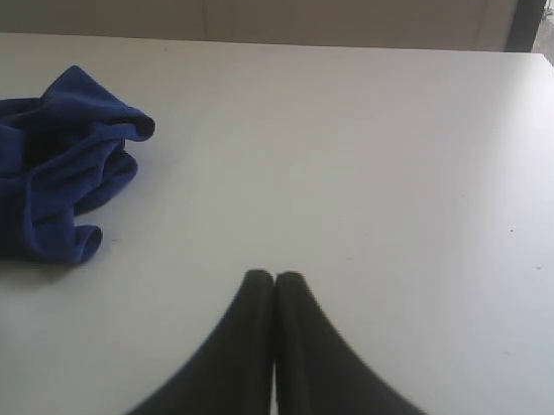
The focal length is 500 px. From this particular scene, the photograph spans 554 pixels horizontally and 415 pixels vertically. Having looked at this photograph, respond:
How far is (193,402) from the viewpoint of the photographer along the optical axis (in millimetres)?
68

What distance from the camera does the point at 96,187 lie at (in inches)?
16.02

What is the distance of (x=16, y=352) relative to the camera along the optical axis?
12.05 inches

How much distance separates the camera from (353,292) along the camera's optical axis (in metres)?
0.34

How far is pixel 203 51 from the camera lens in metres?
0.69

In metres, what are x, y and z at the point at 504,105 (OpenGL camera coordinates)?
(0.250, 0.113, -0.548)

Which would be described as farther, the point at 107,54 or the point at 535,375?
the point at 107,54

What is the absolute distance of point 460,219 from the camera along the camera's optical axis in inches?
15.72

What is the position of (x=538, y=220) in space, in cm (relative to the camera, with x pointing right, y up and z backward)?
(20.5, -0.9, -39.7)

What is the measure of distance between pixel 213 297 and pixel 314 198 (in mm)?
130

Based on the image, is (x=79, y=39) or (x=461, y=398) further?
(x=79, y=39)

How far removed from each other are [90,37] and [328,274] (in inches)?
22.99

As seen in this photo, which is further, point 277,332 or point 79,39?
point 79,39

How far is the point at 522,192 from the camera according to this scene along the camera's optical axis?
1.395 feet

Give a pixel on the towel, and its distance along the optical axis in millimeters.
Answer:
(42, 179), 364 millimeters

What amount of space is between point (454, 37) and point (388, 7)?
0.16 meters

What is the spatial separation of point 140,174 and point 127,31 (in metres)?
0.65

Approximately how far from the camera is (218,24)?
3.218ft
